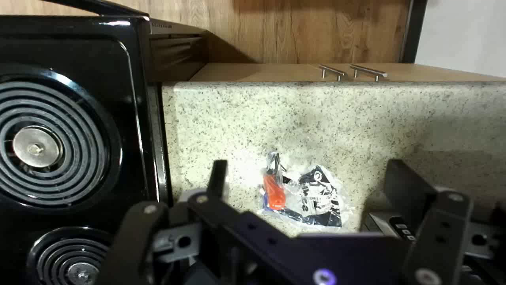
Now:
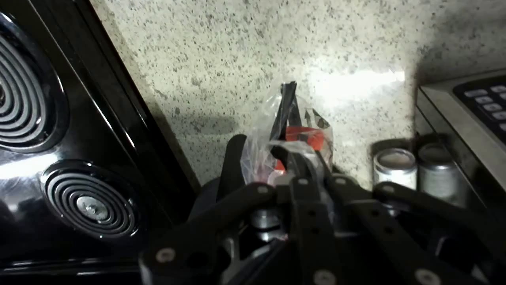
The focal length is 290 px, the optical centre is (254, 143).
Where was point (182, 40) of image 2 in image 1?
[223, 150]
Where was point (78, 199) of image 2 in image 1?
[72, 265]
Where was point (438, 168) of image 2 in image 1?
hidden
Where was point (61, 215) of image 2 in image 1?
[38, 279]
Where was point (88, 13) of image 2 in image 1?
[160, 117]
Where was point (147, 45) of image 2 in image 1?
[194, 147]
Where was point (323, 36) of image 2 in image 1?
hidden
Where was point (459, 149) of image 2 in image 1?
hidden
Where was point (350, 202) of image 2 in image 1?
on the gripper
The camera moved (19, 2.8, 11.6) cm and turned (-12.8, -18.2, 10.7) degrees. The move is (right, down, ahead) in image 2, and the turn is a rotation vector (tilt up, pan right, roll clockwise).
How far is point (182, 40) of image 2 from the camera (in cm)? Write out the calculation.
In image 1: (223, 150)
Lens distortion: small
With the camera's turn undone = (223, 150) rotated by (12.8, 18.2, -10.7) degrees = (312, 81)
Shift in x = 312 - 182 = 130 px
Pixels from centre = 312 - 254 = 58 px
Depth = (focal length * move right - pixels from centre * move ahead) / shift = (290 * 19 - 58 * 11.6) / 130 = (5510 - 672.8) / 130 = 4837.2 / 130 = 37.2 cm
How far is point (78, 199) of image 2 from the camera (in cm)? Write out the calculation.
In image 1: (72, 265)
Lens distortion: small
With the camera's turn undone = (72, 265) rotated by (12.8, 18.2, -10.7) degrees = (204, 203)
Shift in x = 204 - 78 = 126 px
Pixels from centre = 204 - 254 = -50 px
Depth = (focal length * move right - pixels from centre * move ahead) / shift = (290 * 19 - (-50) * 11.6) / 126 = (5510 - (-580)) / 126 = 6090 / 126 = 48.3 cm
